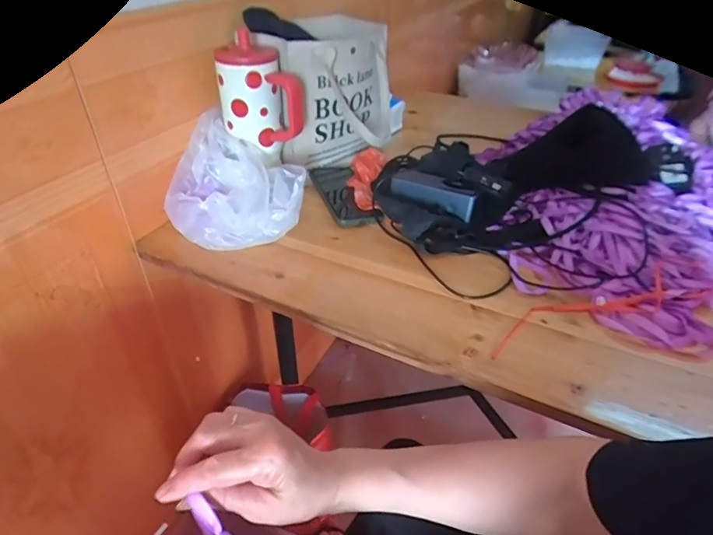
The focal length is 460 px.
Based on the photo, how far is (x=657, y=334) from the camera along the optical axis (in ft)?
1.65

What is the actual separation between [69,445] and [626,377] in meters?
0.70

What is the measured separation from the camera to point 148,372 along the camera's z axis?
2.480 feet

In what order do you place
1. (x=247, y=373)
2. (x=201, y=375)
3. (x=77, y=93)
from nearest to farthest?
(x=77, y=93) < (x=201, y=375) < (x=247, y=373)

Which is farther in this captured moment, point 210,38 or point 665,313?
point 210,38

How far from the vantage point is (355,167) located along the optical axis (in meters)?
0.78

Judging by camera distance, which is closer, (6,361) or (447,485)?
(447,485)

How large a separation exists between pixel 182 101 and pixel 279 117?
0.16m

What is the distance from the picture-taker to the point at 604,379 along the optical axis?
461 millimetres

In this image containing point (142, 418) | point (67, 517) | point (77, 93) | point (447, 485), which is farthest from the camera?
point (142, 418)

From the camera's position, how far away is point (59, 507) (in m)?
0.65

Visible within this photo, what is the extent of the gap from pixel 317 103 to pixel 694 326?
0.59 m

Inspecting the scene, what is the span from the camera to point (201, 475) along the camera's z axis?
1.064 ft

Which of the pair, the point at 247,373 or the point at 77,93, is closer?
the point at 77,93

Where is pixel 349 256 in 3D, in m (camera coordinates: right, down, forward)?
(-0.010, -0.015, 0.625)

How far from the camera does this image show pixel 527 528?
1.239 feet

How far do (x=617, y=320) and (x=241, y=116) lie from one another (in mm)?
550

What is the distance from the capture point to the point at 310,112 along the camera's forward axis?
72.9cm

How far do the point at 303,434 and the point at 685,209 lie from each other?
0.82m

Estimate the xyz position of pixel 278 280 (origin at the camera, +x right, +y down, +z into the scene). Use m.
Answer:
(-0.099, 0.016, 0.583)

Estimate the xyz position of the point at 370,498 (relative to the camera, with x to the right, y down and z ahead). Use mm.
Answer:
(11, 186, 371)

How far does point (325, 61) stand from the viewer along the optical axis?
67.5cm

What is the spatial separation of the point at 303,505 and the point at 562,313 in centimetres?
36.2
